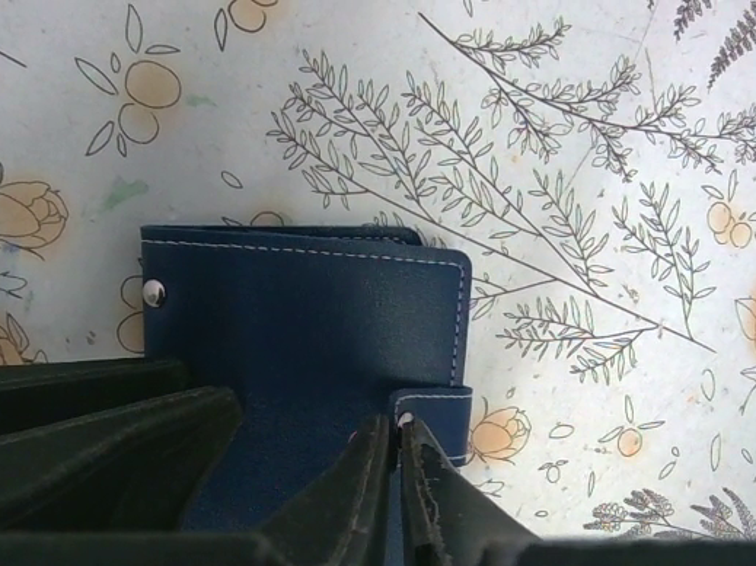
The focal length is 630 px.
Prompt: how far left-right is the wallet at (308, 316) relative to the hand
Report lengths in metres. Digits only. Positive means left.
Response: 0.02

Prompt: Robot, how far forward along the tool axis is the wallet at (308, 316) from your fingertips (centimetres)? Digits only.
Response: 3

